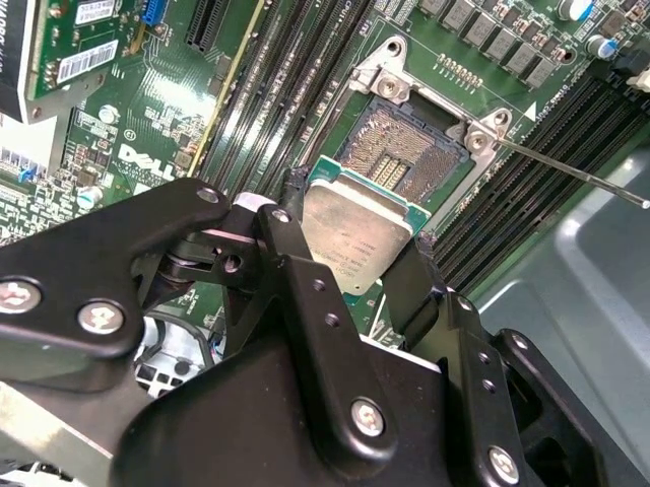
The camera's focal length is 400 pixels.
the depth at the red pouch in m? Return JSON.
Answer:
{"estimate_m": null}
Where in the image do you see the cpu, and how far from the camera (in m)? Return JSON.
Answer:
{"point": [356, 239], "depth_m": 0.148}
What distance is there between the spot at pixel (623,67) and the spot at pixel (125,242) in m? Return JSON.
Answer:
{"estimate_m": 0.174}
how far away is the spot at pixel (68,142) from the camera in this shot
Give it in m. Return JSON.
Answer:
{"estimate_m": 0.181}
